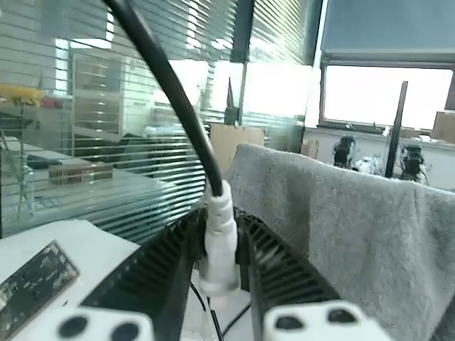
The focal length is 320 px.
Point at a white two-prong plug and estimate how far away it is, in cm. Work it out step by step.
Position in the image: (217, 243)
Edge pixels: (205, 239), (237, 239)
Size in pixels = 237 − 205 = 32 px
Actual size ≈ 1.2 cm
Distance from the camera = focal length × actual size ÷ size in pixels = 320 × 1.2 ÷ 32 = 12.0 cm
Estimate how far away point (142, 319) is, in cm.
7.3
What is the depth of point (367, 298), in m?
0.346
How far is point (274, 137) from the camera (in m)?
1.844
